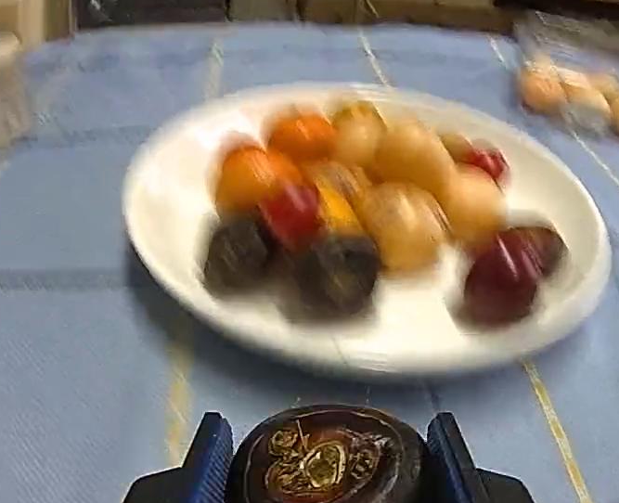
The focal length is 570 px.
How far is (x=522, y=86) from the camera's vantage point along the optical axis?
0.489 meters

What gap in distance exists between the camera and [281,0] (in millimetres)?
1314

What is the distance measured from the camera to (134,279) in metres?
0.284

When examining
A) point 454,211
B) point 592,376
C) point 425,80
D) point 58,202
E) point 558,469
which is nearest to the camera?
point 558,469

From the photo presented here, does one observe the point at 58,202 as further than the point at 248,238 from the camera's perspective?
Yes

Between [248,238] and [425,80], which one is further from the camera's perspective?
[425,80]

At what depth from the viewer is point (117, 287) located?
279 mm

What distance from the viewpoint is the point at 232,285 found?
0.258 metres

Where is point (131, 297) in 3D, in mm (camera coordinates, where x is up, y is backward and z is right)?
(-22, -273, -88)

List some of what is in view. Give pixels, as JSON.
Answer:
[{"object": "white plate", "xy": [551, 338]}]

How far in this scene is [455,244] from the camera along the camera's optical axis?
0.305m

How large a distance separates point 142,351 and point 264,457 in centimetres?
15.3

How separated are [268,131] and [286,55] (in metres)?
0.249

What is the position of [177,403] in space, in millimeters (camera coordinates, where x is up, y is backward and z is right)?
(-62, -226, -55)

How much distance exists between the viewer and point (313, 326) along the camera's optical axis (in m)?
0.250

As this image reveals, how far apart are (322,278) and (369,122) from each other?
0.127 metres

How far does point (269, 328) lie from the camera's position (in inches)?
8.25

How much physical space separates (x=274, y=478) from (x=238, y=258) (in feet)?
0.508
